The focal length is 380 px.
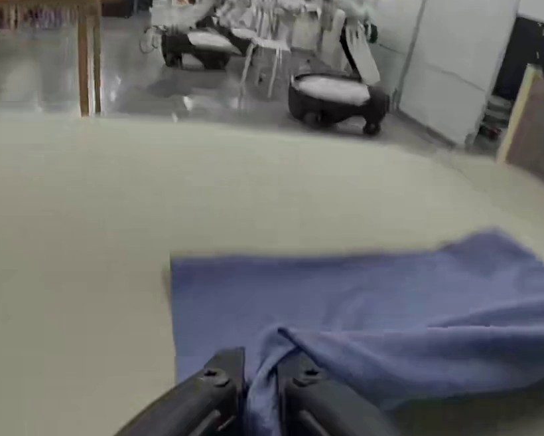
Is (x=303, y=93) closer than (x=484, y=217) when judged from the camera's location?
No

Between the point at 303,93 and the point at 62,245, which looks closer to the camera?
the point at 62,245

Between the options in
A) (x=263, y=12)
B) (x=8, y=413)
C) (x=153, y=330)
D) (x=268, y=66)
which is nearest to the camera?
(x=8, y=413)

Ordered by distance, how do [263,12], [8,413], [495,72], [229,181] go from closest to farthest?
[8,413] → [229,181] → [495,72] → [263,12]

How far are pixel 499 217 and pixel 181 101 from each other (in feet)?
7.711

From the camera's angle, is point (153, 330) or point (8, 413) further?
point (153, 330)

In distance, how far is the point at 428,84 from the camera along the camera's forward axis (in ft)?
9.797

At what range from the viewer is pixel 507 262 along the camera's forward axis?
588 millimetres

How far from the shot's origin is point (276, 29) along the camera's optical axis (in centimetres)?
377.2

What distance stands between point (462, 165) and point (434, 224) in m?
0.505

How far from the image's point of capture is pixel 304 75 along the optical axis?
2539 millimetres

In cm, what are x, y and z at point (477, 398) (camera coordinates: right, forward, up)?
(22.8, 35.2, -20.3)

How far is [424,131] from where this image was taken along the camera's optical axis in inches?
123.35

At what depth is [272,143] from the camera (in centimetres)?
90.6

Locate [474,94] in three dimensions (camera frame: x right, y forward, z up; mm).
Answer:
(1583, 2557, 924)

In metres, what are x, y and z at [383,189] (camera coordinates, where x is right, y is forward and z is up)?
(0.240, 0.792, 0.060)

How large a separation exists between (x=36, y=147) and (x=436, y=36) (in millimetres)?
3214

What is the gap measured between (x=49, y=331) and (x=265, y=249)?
299 mm

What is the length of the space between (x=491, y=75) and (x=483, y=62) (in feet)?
0.421

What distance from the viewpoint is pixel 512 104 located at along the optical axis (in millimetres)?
3704

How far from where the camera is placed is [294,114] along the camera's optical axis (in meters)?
2.623

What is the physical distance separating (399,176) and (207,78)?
9.480 feet

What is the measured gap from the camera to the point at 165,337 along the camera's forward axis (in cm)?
36.2
